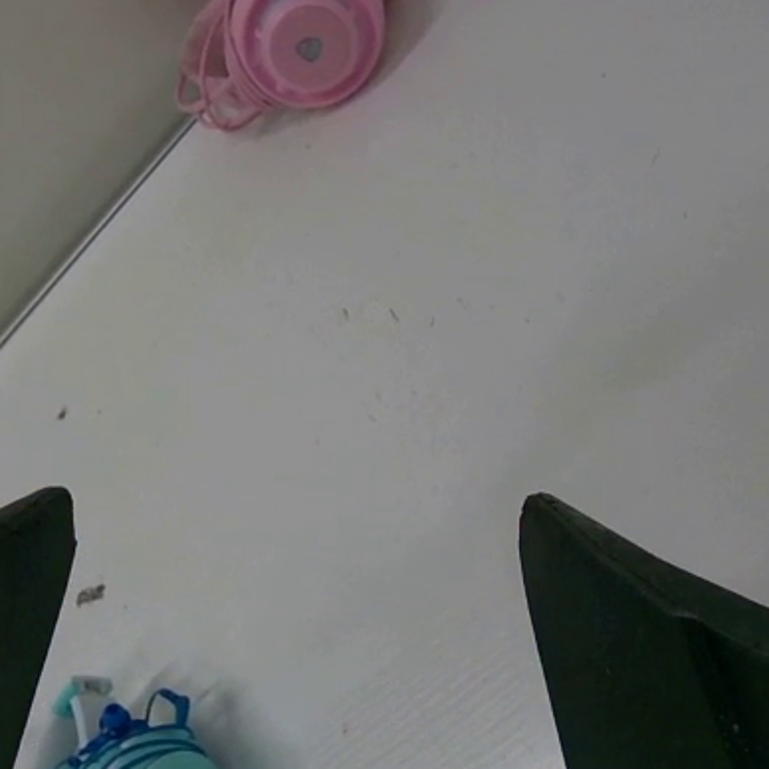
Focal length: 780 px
Is the pink headphones on the gripper's right or left side?
left
fingertips to the pink headphones, forward component along the gripper's pointing direction only?
17.2 in
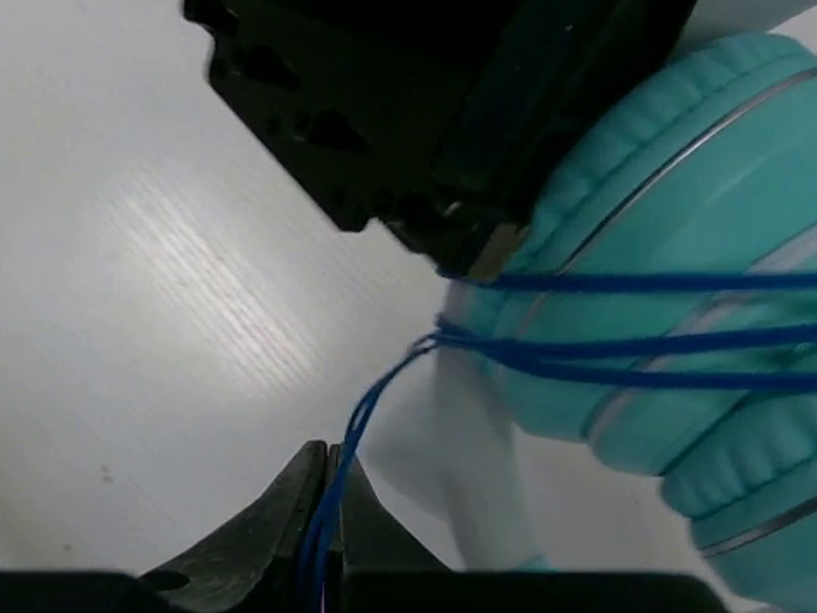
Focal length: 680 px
Is the headphones on the gripper's right or left side?
right
fingertips to the headphones, forward component along the gripper's pointing direction only?
0.4 in
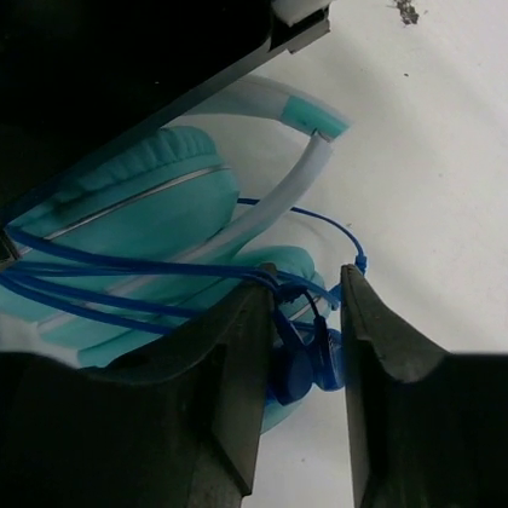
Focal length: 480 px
Is the headphones on the gripper's right or left side?
left
